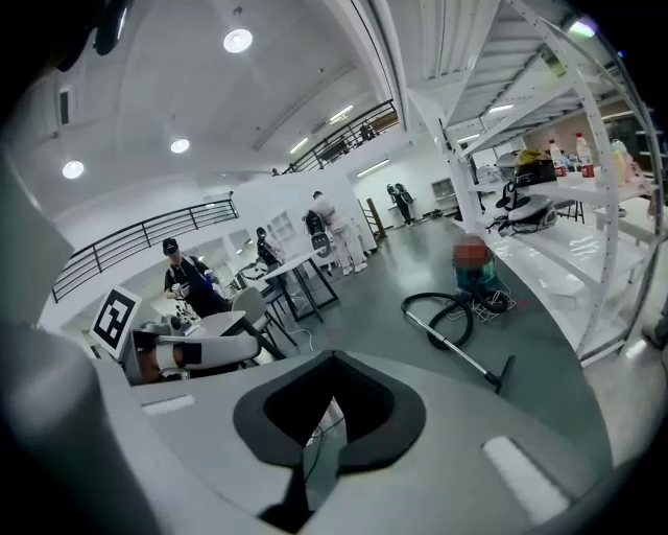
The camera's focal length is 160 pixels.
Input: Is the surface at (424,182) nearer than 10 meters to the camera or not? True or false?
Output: true
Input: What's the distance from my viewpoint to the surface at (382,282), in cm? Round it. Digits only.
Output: 208
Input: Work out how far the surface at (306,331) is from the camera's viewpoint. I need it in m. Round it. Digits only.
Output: 1.75
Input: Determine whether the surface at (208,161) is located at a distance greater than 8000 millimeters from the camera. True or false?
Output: false
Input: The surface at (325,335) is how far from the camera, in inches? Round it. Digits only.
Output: 61
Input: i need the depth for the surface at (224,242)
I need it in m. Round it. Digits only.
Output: 4.54
